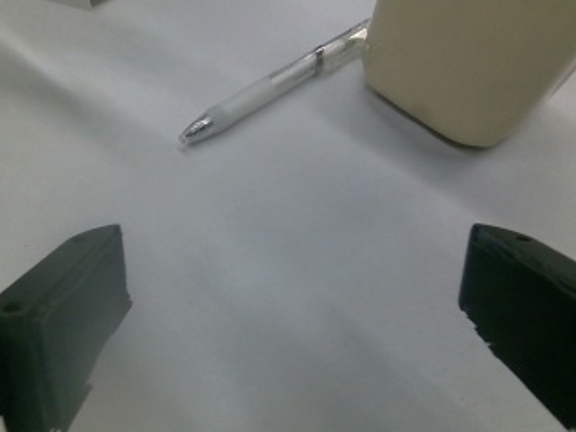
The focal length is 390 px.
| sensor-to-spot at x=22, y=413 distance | 5.8 cm |
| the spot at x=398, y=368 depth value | 13.0 cm |
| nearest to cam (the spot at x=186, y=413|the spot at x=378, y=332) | the spot at x=186, y=413 |
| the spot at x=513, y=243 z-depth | 8.5 cm |
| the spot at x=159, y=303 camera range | 13.1 cm |
